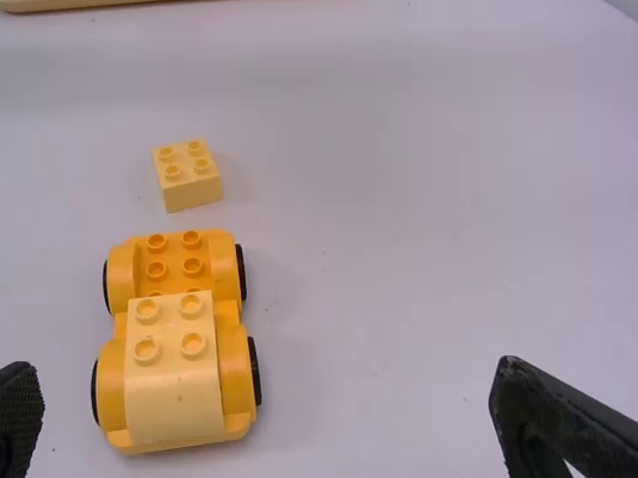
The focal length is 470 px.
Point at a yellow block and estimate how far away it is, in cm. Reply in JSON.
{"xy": [190, 175], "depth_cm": 25.4}
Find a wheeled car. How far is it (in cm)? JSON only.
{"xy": [174, 380], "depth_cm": 15.9}
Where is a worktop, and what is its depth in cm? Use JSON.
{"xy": [391, 222], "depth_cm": 25.6}
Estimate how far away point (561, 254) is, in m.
0.240
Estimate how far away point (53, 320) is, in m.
0.216
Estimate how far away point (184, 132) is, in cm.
30.9
